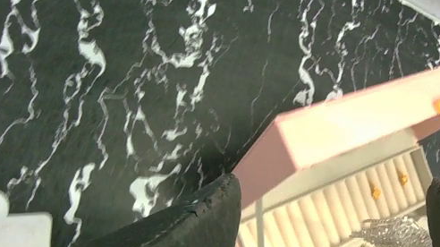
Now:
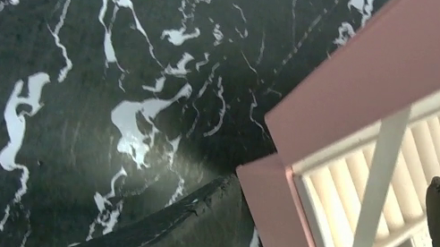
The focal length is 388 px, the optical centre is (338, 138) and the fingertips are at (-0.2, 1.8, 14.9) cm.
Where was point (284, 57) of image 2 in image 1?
[245, 141]
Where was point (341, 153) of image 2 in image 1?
[270, 208]
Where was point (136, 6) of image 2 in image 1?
[147, 118]
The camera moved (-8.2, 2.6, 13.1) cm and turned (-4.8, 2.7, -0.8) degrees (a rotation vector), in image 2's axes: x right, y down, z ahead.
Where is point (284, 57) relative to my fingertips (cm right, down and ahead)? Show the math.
Same point in image 1: (245, 141)
Lens distortion: small
Without the rotation = (245, 141) rotated by (4.8, -2.7, 0.8) degrees = (225, 107)
Disparity in x = 225 - 284 = -59 px
Pixels from centre = 225 - 338 = -113 px
Depth = (focal length · move right - pixels from centre · move ahead) / disparity = (388 · (-8.2) - (-113) · 13.1) / (-59) = (-3181.6 - (-1480.3)) / (-59) = -1701.3 / (-59) = 28.8 cm
Right of the camera = (x - centre x) · depth / focal length = (284 - 338) · 28.8 / 388 = -4.0 cm
Down from the camera = (y - centre y) · depth / focal length = (57 - 138) · 28.8 / 388 = -6.0 cm
Offset = (right, down, depth) - fingertips = (-4.0, -6.0, 28.8) - (-0.2, 1.8, 14.9) = (-3.8, -7.8, 13.9) cm
Between the fingers? no
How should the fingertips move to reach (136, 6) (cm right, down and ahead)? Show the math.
Same point in image 1: (147, 118)
Lens distortion: small
Without the rotation = (147, 118) rotated by (4.8, -2.7, 0.8) degrees = (123, 81)
Disparity in y = 81 - 6 = 75 px
Pixels from centre = 81 - 138 = -57 px
Depth = (focal length · move down - pixels from centre · move ahead) / disparity = (388 · 2.6 - (-57) · 13.1) / 75 = (1008.8 - (-746.7)) / 75 = 1755.5 / 75 = 23.4 cm
Right of the camera ≈ -12.3 cm
Down from the camera ≈ -8.1 cm
Offset = (right, down, depth) - fingertips = (-12.3, -8.1, 23.4) - (-0.2, 1.8, 14.9) = (-12.1, -9.9, 8.5) cm
Between the fingers? no
